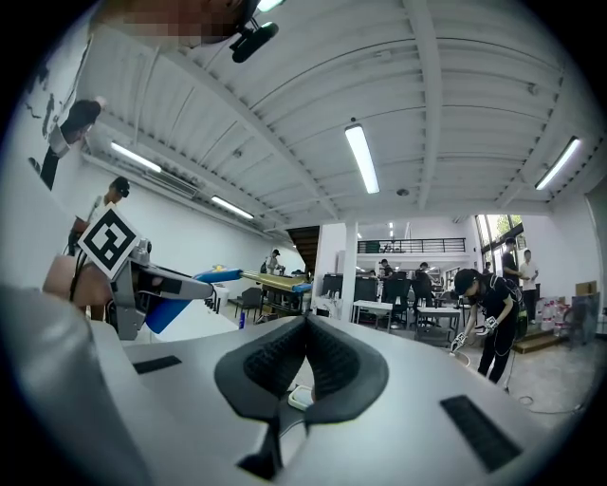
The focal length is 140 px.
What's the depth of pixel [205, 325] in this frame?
about 1.112 meters

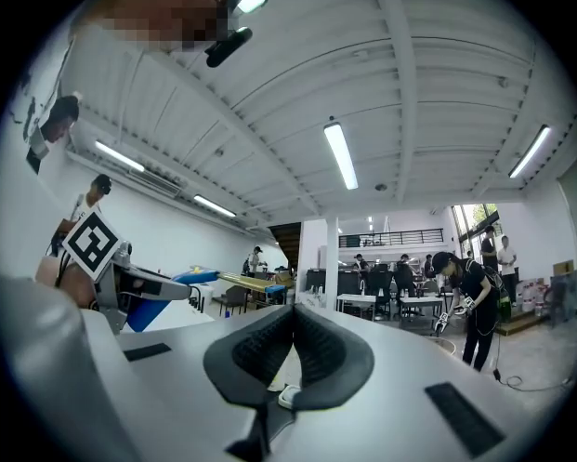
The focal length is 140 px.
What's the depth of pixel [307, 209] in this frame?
about 3.919 meters

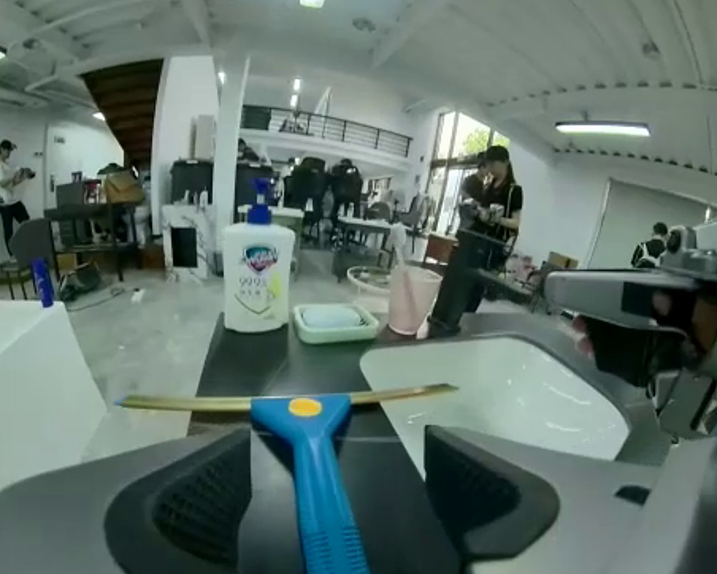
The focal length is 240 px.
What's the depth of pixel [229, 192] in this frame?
about 2.574 meters

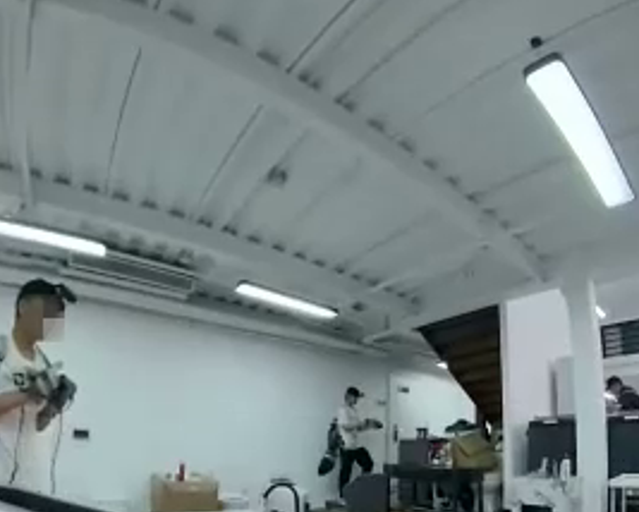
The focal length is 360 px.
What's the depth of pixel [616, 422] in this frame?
about 2.331 meters

